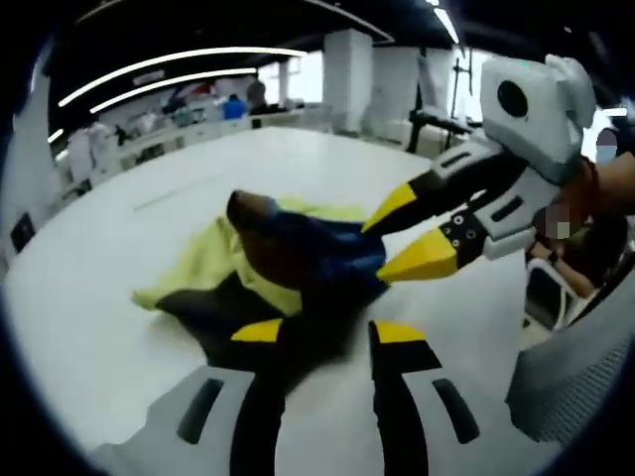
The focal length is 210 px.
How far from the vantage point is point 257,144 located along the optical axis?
2.234 ft

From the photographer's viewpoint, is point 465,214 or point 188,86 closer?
point 465,214

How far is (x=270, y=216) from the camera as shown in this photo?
0.109 meters

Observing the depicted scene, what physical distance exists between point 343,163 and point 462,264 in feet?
1.384

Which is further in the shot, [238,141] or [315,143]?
[238,141]

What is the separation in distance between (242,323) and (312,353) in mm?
52

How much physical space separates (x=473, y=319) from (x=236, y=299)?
0.640ft

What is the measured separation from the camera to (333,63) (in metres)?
3.288

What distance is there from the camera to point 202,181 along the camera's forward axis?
15.44 inches

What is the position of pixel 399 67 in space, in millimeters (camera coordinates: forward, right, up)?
(3251, 1568, 3495)

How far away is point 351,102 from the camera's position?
350.4 centimetres

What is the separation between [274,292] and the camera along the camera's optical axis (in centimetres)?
12.5

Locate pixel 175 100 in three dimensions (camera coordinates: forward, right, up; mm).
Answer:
(3666, -3975, 3494)

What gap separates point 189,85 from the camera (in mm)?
3720

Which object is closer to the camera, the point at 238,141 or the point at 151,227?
the point at 151,227

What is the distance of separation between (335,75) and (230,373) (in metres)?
4.676

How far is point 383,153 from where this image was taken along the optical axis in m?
0.583

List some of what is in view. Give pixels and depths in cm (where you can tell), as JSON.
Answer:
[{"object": "garment", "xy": [288, 253], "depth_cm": 11.3}, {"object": "white table", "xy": [88, 327]}]
